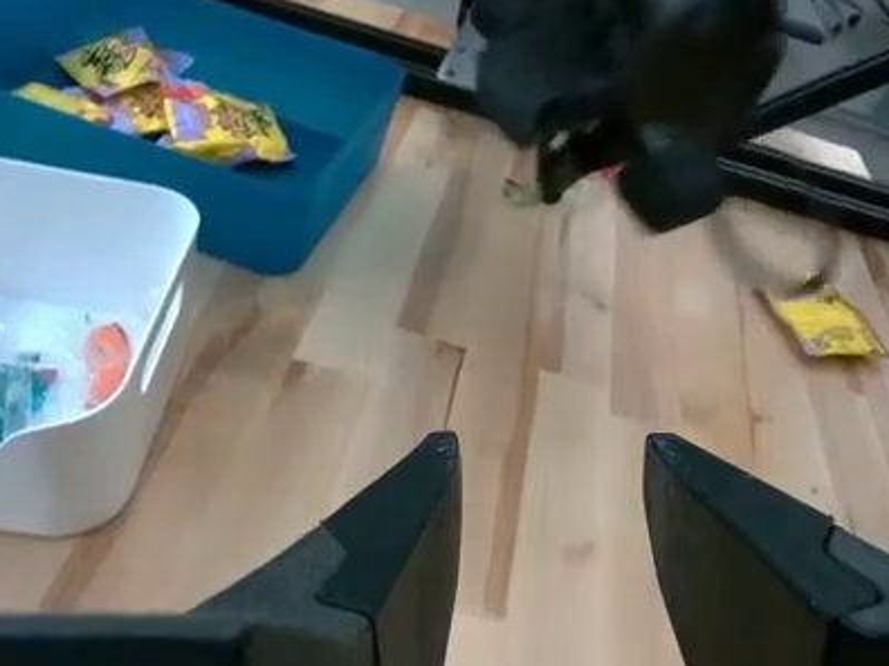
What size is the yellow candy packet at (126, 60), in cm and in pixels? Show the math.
True span ≈ 5.8 cm
Endpoints: (75, 79), (155, 51)
Span in pixels = √((155 - 75)² + (79 - 51)²) = 85 px
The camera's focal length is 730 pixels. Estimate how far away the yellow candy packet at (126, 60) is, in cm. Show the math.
Depth = focal length · true span / span in pixels = 730 · 5.8 / 85 = 49.8 cm
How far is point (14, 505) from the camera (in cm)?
26.5
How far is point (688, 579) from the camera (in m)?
0.088
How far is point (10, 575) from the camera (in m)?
0.273
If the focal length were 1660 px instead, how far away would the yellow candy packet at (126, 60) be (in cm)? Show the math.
Depth = focal length · true span / span in pixels = 1660 · 5.8 / 85 = 113.3 cm
